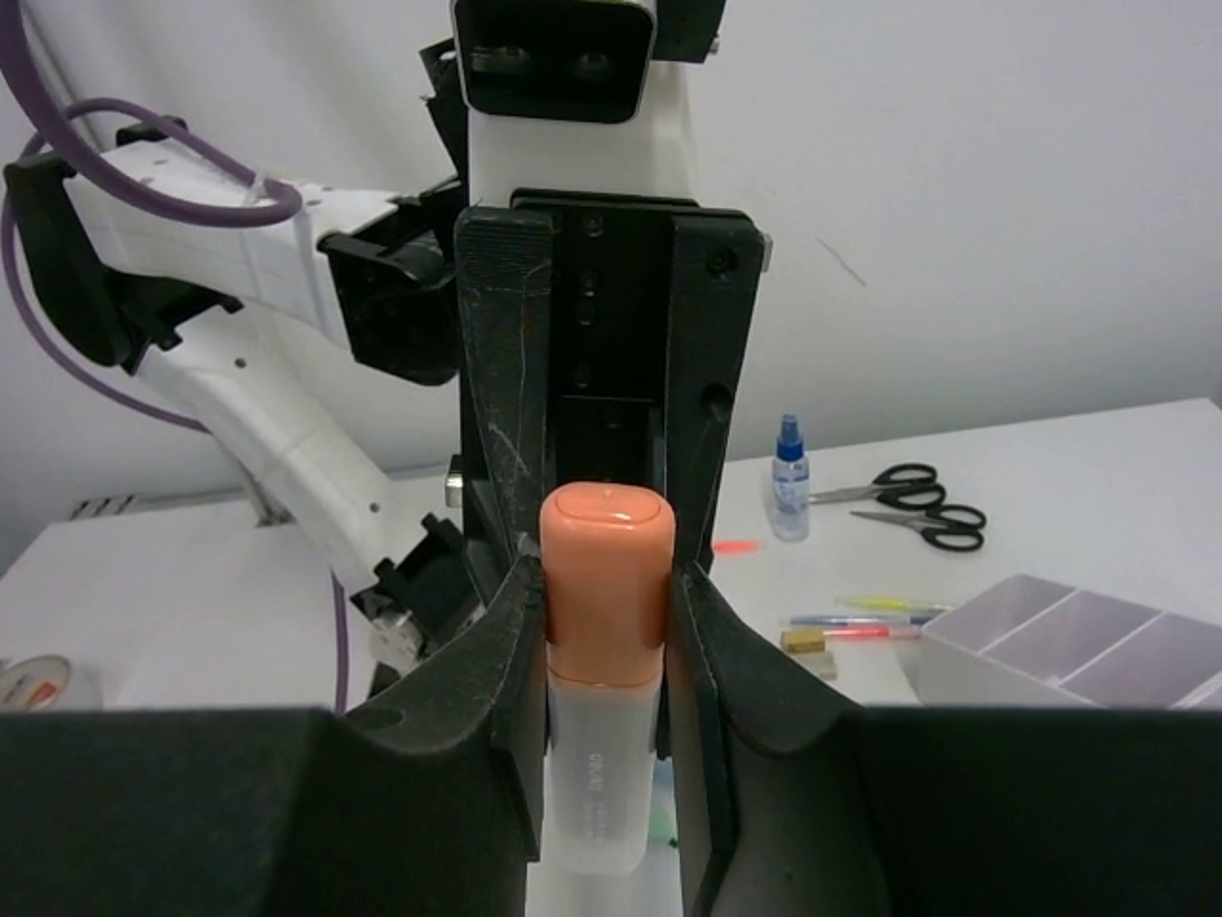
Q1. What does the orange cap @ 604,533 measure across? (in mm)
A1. I'd estimate 21 millimeters.

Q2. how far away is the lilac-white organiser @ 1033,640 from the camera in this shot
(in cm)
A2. The lilac-white organiser @ 1033,640 sits about 47.0 centimeters away.

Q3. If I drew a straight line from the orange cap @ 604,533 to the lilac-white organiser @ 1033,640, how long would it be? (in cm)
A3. Somewhere around 44.5 centimeters.

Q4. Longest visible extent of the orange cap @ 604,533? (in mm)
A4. My estimate is 37 millimeters.

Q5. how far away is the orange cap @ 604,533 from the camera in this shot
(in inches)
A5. The depth is 4.9 inches.

